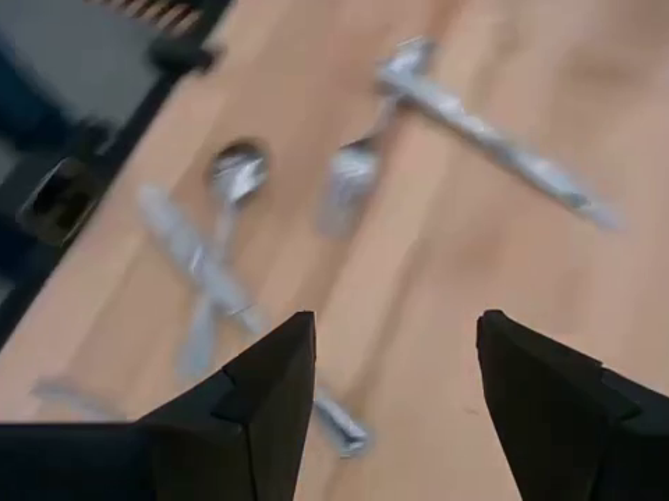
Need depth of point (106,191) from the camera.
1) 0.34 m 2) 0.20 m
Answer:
1) 0.34 m
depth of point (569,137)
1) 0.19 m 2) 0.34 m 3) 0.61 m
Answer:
2) 0.34 m
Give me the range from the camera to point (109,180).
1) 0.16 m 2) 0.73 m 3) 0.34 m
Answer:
3) 0.34 m
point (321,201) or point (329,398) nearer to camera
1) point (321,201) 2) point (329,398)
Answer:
2) point (329,398)
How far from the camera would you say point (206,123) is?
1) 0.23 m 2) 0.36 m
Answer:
2) 0.36 m
